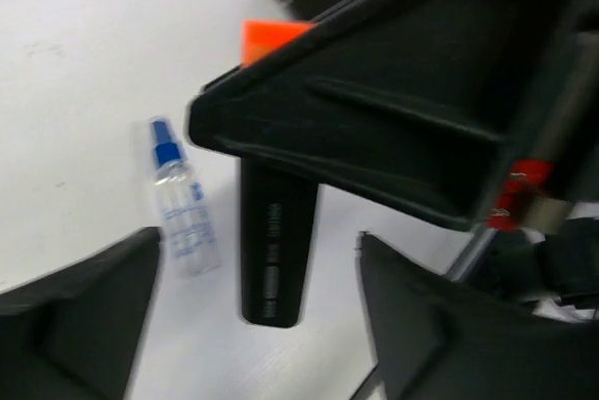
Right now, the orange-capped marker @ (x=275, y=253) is 0.017 m from the gripper tips.
